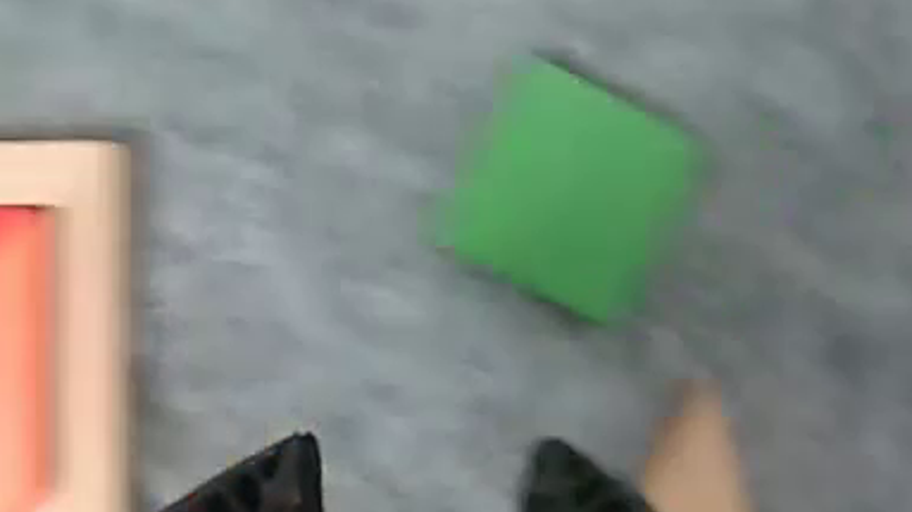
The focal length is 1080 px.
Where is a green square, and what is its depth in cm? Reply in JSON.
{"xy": [570, 191], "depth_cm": 18.7}
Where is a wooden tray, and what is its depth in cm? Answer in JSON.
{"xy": [101, 327], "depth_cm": 18.0}
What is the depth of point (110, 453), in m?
0.181
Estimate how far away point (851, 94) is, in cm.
19.9
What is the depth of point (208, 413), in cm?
19.2
